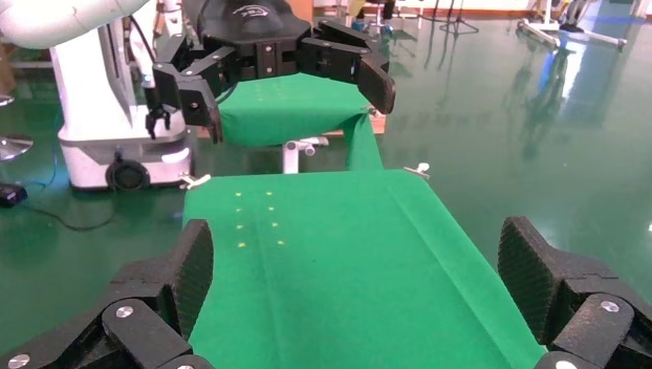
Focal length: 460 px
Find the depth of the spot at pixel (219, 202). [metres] Estimated at 1.025 metres.
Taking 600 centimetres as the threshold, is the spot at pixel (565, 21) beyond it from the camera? No
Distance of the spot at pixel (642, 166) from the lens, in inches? It's about 81.1 inches away.
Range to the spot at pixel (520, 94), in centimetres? Looks like 278.3 centimetres.
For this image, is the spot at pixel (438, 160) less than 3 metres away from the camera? Yes
